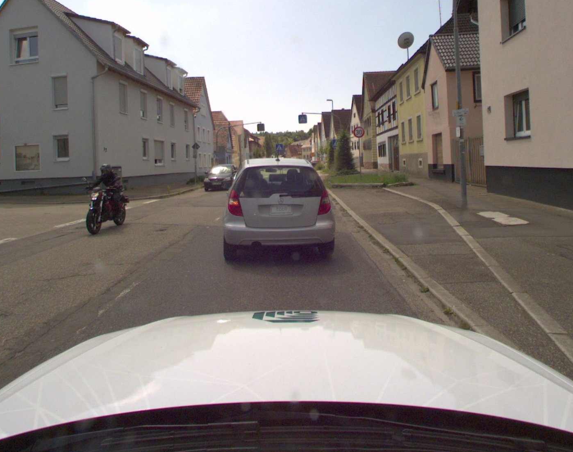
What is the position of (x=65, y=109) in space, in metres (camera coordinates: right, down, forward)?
(-11.35, -5.87, 19.48)

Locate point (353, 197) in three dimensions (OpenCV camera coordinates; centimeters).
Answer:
(255, -112, 1535)

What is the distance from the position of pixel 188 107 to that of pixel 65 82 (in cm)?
1431

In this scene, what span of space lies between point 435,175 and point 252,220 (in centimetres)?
1728

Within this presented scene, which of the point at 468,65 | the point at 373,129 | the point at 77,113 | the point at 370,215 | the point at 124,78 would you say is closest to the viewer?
the point at 370,215

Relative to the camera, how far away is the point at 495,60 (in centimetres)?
1156

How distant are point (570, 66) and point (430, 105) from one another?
1278 cm

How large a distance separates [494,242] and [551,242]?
77 centimetres

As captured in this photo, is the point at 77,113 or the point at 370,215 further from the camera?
the point at 77,113

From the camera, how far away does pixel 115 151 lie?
20979 millimetres

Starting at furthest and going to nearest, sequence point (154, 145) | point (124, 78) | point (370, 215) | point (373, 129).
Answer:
point (373, 129) → point (154, 145) → point (124, 78) → point (370, 215)

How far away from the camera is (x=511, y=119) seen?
11379 millimetres

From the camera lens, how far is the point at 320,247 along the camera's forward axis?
6.48 metres

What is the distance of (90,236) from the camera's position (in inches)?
329

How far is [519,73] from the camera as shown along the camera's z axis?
10265 mm

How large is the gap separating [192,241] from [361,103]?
2047 inches

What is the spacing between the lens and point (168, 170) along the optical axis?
28.8 metres

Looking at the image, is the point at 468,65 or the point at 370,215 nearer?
the point at 370,215

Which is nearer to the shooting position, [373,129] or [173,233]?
[173,233]

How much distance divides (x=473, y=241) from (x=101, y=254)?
6.26m

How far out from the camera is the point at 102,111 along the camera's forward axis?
770 inches

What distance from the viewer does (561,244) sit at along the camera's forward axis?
6015 millimetres

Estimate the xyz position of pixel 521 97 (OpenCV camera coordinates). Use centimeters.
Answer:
(660, -358, 1087)
